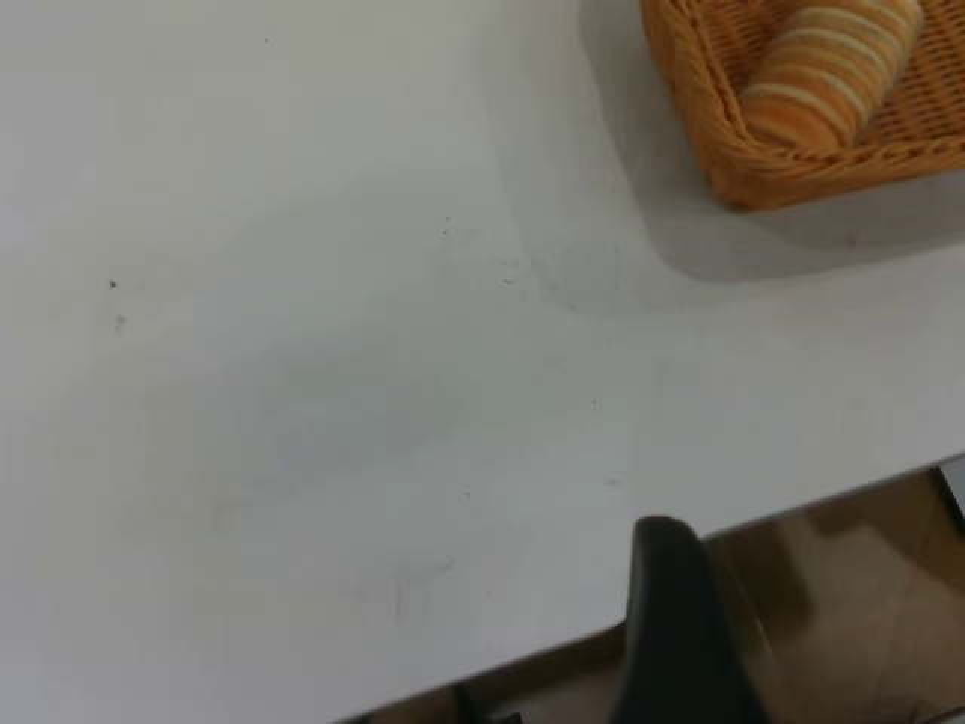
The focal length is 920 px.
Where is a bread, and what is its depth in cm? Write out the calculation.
Location: (839, 53)
Opposite edges: (779, 34), (885, 97)
Size in the image = √((885 − 779)² + (97 − 34)²) = 123 px
Physical size ≈ 5.9 cm
Depth = focal length × physical size / size in the image = 920 × 5.9 / 123 = 44.1 cm
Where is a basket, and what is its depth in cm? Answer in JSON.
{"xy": [695, 64], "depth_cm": 40.6}
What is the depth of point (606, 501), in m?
0.425
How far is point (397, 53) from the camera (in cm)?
50.8
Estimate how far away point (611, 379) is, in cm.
44.7
